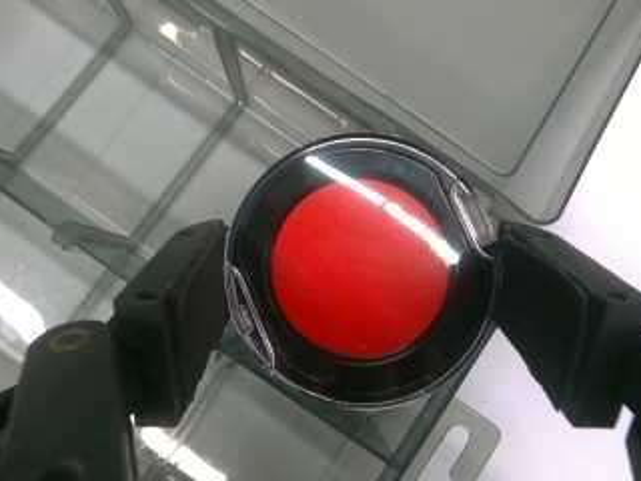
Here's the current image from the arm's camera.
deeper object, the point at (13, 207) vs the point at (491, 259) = the point at (13, 207)
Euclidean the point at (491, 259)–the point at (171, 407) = 6.5 cm
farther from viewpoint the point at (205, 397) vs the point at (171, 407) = the point at (205, 397)
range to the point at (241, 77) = 14.5 cm
